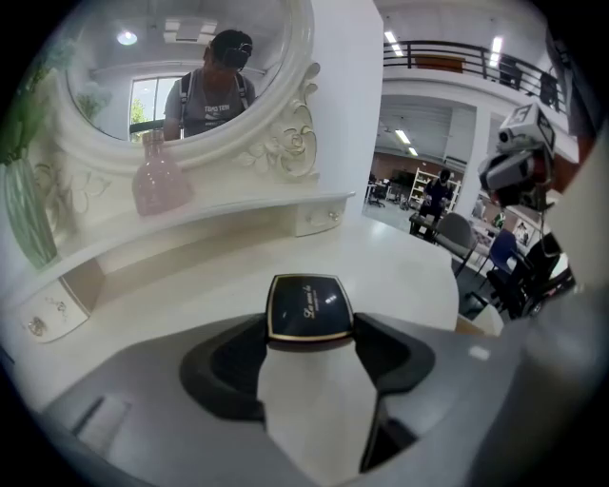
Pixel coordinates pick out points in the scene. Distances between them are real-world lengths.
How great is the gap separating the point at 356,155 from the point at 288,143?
455 millimetres

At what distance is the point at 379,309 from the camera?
165 millimetres

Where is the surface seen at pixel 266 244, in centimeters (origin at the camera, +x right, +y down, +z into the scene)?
(-7.8, -0.4, 26.9)

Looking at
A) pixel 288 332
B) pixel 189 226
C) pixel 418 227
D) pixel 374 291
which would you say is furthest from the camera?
pixel 418 227

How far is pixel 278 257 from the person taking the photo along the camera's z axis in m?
0.240

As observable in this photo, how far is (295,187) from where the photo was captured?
13.01 inches

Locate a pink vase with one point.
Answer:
(157, 180)

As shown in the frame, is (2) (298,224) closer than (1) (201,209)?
No

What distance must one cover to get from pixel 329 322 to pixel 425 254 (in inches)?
13.66

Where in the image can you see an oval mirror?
(181, 76)

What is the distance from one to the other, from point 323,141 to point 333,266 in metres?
0.412

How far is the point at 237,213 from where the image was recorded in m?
0.291

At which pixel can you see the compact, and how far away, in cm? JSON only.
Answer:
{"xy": [308, 307], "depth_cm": 9.4}

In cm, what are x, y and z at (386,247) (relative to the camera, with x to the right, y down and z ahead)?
(18.1, 0.2, 30.1)

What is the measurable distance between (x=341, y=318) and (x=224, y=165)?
0.302 meters

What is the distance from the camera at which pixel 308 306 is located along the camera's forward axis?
94mm

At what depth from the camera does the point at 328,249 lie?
27.5cm

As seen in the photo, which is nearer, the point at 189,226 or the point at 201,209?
the point at 201,209

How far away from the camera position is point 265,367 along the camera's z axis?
0.341 ft

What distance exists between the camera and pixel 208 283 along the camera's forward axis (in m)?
0.174
